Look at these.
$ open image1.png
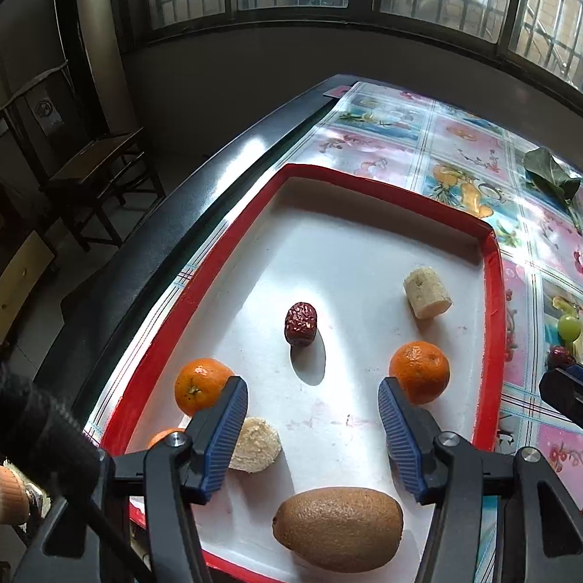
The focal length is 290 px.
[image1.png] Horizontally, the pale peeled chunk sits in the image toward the right.
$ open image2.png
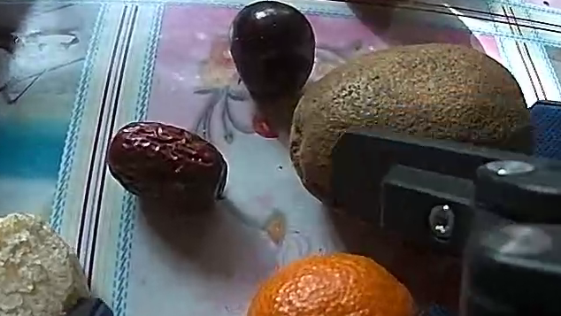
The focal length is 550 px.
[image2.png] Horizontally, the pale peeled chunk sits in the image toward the left.
